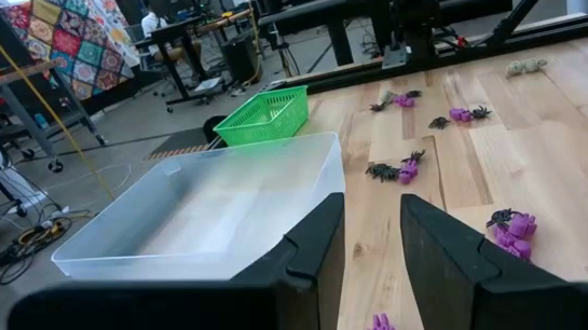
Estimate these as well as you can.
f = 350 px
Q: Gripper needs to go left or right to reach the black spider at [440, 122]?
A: right
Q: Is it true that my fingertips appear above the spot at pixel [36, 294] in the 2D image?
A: yes
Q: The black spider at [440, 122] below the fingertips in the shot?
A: no
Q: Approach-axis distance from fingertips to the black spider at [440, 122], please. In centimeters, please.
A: about 38.0 cm
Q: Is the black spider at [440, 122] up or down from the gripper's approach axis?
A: down
